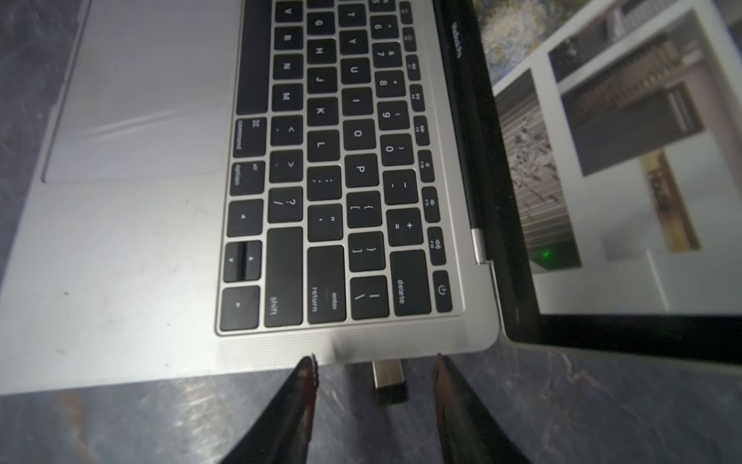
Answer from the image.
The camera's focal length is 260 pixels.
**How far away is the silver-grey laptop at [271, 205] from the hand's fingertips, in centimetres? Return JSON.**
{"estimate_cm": 8.2}

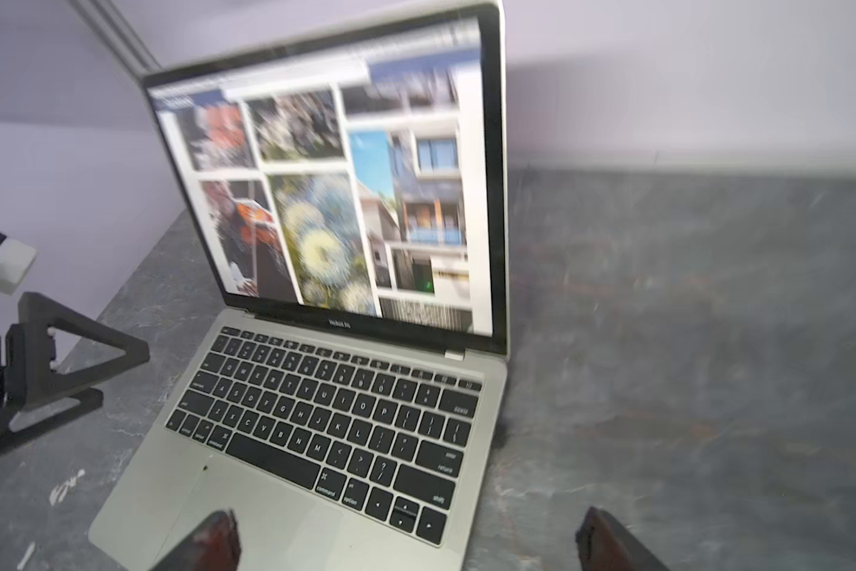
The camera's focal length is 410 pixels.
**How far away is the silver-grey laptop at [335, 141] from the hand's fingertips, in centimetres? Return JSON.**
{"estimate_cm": 22.5}

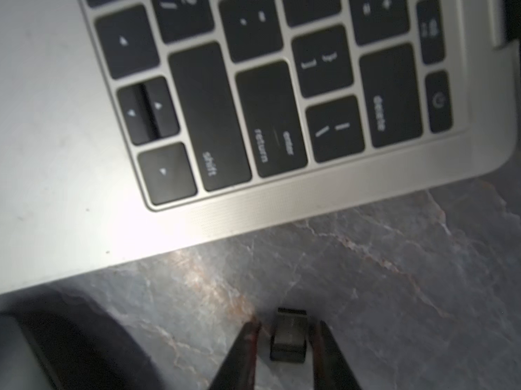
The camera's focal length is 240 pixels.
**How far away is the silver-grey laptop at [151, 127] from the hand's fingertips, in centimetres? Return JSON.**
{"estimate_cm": 8.7}

